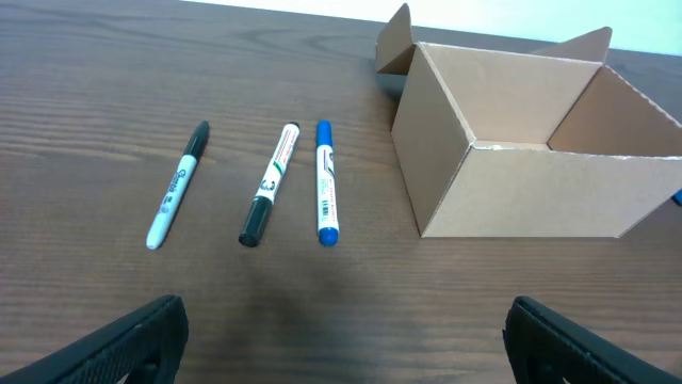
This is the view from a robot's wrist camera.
extra camera distance the spot at (323,66) compared to the spot at (475,242): 160 millimeters
the spot at (488,298)/the spot at (498,102) closer to camera: the spot at (488,298)
measured depth of the spot at (424,328): 232 millimeters
depth at the spot at (601,203): 266 millimeters
the spot at (358,193) camera depth: 306 millimeters
straight-line distance the spot at (424,328) to the spot at (488,298): 58 millimeters
